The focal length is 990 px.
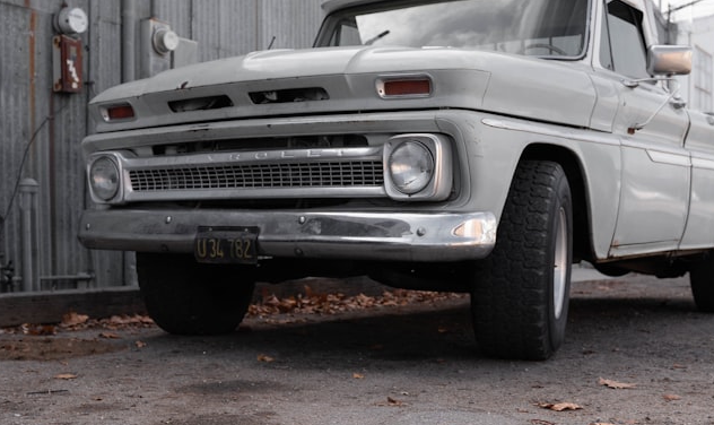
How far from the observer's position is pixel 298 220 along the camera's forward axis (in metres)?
4.23

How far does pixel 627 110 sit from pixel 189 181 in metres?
2.39

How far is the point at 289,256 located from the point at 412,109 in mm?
828

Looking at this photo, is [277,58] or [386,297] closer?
[277,58]

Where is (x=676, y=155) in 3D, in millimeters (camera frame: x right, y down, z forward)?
(1961, -350, 5985)

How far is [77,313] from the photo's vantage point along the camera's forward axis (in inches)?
258

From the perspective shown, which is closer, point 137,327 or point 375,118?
point 375,118

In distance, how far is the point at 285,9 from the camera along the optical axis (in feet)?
32.4

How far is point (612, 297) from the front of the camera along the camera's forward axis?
9063 millimetres

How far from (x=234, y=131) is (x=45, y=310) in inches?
99.9

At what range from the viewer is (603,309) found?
783 centimetres

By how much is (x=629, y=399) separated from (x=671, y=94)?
9.63ft

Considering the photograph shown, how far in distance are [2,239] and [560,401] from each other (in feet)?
15.7

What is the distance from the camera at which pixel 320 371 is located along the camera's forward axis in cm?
444

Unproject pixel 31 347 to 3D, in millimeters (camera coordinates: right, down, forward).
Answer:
(-1657, 685, 5105)

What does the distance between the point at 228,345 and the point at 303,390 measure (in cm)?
134

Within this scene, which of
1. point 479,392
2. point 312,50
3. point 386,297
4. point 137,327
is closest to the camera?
point 479,392

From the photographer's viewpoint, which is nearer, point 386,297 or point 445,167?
point 445,167

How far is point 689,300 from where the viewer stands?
8731 millimetres

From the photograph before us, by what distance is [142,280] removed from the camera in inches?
212

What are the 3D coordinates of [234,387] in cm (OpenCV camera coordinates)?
(-49, 70, 400)

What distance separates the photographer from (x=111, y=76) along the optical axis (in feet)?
26.4

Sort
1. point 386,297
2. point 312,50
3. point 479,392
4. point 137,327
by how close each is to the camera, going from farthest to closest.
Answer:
point 386,297
point 137,327
point 312,50
point 479,392
